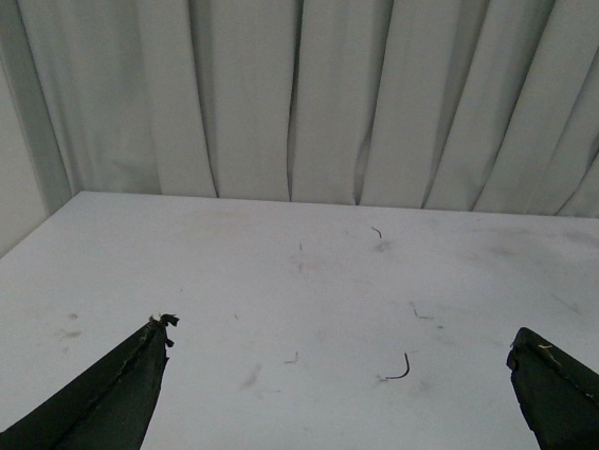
* **depth to the surface at [213, 406]:** 37 cm
* **depth separation the surface at [415, 361] to the surface at [496, 148]:** 22 cm
* **the surface at [312, 128] range from camera:** 64 cm
